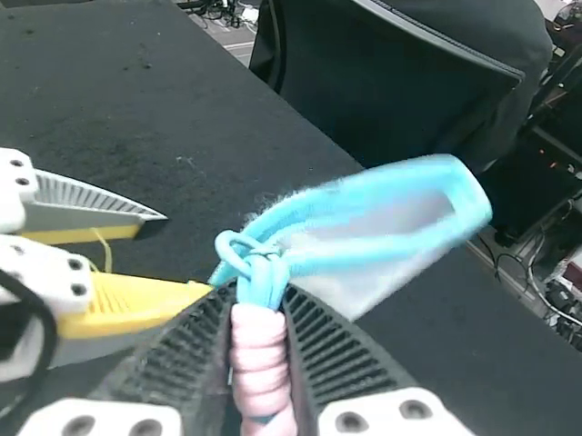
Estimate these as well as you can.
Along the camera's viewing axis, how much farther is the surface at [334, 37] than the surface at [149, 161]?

About 22 cm.

